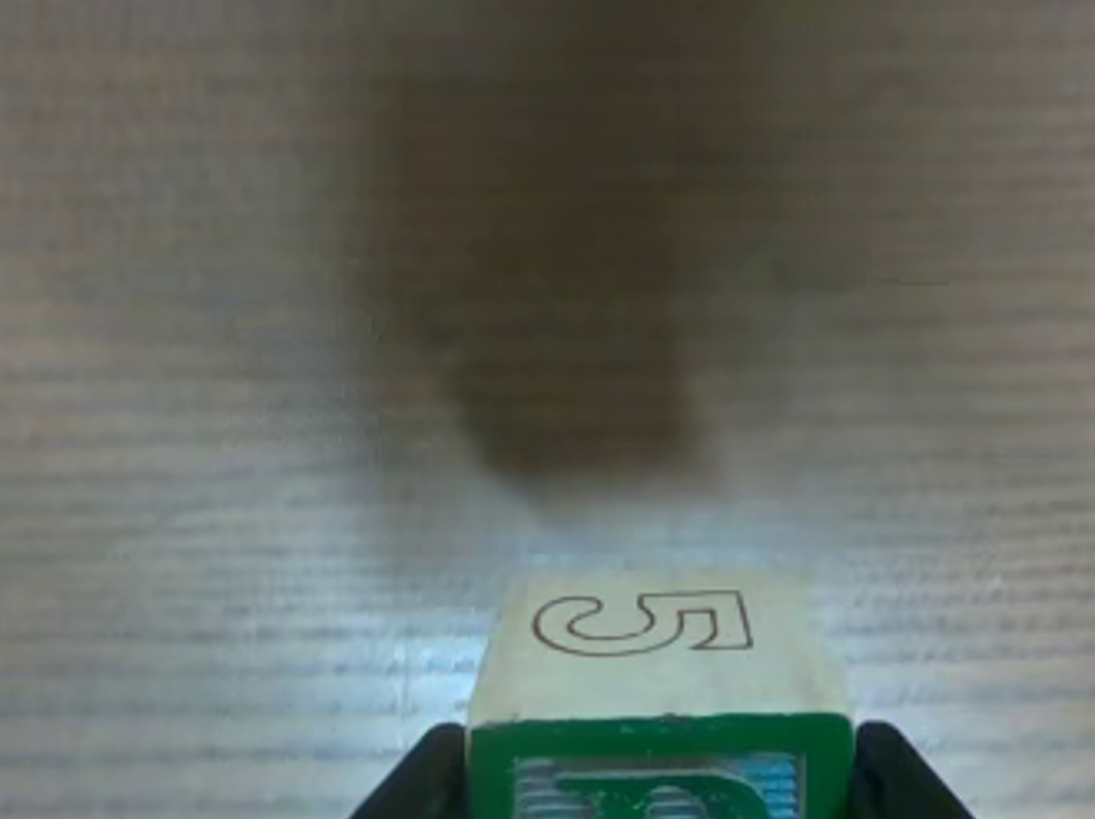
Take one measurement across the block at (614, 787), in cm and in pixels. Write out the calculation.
True span ≈ 2.9 cm
Opposite edges: (472, 787), (844, 787)
Apparent span = 844 - 472 = 372 px
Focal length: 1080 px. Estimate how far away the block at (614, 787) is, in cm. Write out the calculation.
Distance from the camera = focal length · true span / apparent span = 1080 · 2.9 / 372 = 8.4 cm
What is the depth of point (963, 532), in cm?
15.8
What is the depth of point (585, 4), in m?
0.147
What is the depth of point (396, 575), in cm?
15.3
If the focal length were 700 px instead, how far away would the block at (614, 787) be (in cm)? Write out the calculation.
Distance from the camera = focal length · true span / apparent span = 700 · 2.9 / 372 = 5.5 cm
